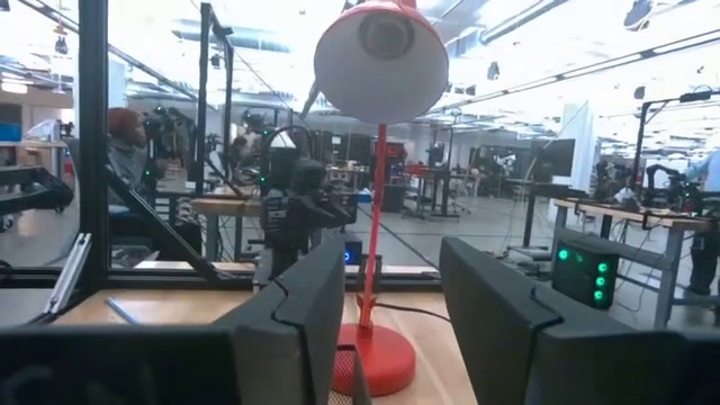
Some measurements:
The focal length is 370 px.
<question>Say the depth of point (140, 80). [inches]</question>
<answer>157.4 in</answer>
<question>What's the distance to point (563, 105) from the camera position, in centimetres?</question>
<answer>428.6 cm</answer>
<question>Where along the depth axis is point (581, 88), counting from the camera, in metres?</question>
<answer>4.275 m</answer>
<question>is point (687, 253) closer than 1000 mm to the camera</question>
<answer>no</answer>
